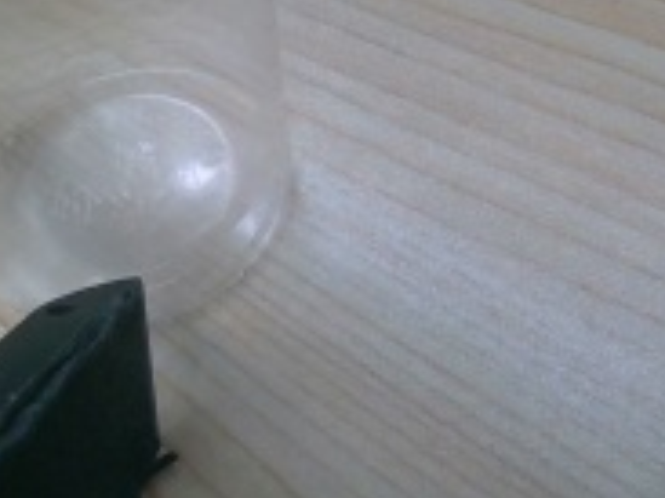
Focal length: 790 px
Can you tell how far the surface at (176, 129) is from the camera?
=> 12.6 cm
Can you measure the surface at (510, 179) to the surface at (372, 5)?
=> 4.3 cm
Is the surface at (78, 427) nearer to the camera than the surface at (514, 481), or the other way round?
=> the surface at (78, 427)
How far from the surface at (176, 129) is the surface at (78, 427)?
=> 6.5 cm
